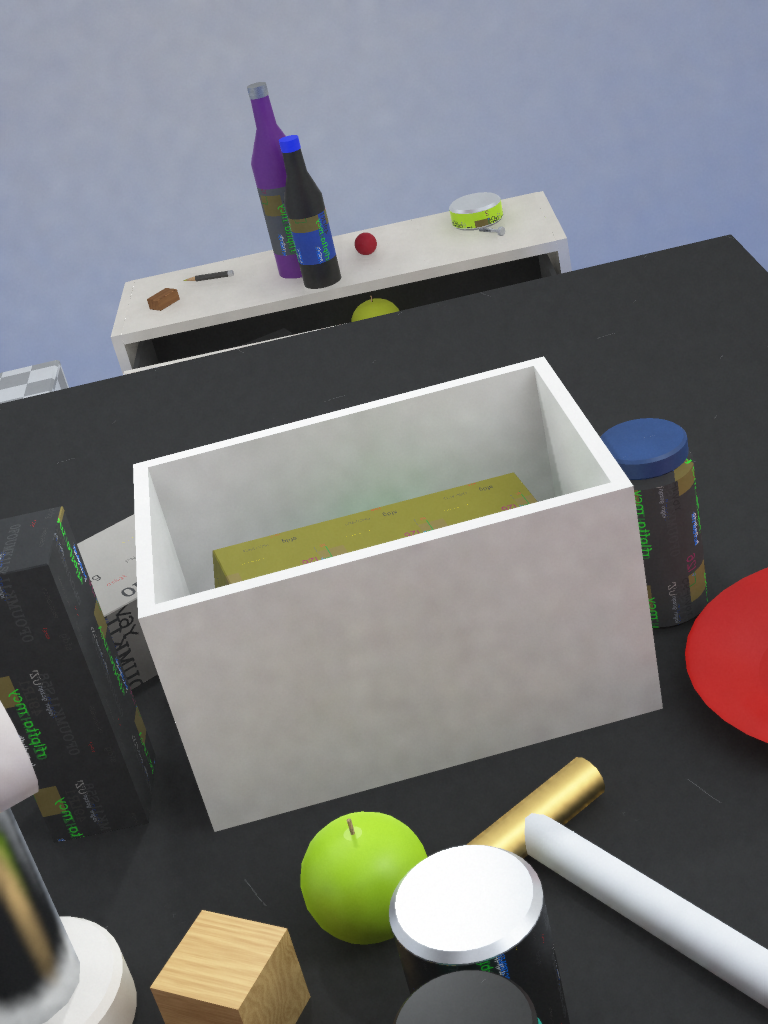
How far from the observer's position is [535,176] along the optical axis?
3164 millimetres

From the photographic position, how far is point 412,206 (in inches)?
125.26

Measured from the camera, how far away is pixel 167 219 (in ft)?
10.376

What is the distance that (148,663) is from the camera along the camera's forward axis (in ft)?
3.489

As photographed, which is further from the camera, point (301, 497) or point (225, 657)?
point (301, 497)

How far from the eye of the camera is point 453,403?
3.299 feet

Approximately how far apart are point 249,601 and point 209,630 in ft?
0.099

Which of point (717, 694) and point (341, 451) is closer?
point (717, 694)

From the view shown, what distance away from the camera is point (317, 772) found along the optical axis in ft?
2.957

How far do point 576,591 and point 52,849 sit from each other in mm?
380

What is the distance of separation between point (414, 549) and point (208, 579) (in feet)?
0.835

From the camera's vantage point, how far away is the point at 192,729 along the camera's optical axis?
0.869 metres

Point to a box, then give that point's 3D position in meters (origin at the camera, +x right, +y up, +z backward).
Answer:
[68,684], at (-0.193, -0.105, -0.870)

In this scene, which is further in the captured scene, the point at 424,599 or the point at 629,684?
the point at 629,684

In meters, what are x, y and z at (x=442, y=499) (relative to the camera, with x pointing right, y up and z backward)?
(0.040, 0.008, -0.961)

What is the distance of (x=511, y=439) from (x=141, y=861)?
389mm

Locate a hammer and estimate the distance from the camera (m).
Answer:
[622,881], 0.773 m

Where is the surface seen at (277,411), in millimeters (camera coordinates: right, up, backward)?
(-106, 100, -1421)

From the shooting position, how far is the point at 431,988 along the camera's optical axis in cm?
62.9
